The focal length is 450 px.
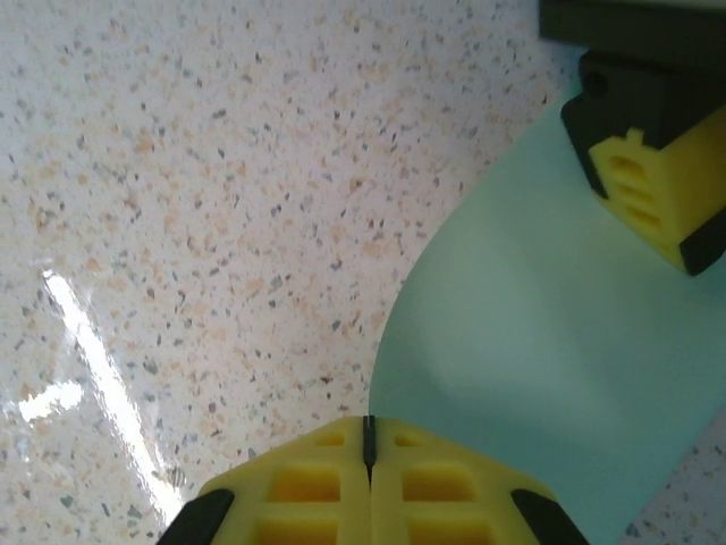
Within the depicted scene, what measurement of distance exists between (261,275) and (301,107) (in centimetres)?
5.4

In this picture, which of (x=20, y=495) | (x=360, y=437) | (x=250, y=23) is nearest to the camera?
(x=360, y=437)

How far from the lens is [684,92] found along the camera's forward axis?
0.279 ft

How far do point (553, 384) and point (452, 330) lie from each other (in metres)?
0.032

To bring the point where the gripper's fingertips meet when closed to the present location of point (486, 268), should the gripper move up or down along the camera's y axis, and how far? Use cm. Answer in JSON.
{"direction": "up", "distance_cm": 3.7}

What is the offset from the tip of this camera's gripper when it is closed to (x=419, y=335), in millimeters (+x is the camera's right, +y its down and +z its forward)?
(14, -18, 32)

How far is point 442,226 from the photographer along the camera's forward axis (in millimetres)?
133

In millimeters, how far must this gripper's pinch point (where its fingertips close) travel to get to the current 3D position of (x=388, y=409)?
29

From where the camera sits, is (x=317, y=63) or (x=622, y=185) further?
(x=317, y=63)

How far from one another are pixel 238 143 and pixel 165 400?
0.077m

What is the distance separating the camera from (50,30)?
0.451ft

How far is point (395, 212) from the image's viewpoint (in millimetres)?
133

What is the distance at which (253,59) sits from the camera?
139mm

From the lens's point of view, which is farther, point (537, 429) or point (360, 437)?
point (537, 429)

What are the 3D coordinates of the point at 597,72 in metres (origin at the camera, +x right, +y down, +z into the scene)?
(0.050, -0.044, 0.094)

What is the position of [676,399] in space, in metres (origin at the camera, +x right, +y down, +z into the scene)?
(0.089, 0.035, 0.125)

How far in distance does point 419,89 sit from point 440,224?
44mm

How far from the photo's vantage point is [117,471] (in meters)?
0.118

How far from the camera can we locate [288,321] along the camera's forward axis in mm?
126

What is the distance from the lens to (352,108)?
0.138 m

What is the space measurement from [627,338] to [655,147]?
59 millimetres

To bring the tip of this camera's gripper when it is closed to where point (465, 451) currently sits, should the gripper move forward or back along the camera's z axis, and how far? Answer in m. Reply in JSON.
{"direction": "back", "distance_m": 0.019}

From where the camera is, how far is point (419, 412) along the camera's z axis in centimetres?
12.2

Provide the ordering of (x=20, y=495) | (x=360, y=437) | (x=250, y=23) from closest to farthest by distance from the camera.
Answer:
(x=360, y=437) → (x=20, y=495) → (x=250, y=23)

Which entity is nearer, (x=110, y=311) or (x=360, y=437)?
(x=360, y=437)

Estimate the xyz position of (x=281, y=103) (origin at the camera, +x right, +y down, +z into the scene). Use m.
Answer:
(-0.026, -0.054, 0.137)

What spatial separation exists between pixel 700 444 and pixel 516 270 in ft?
0.236
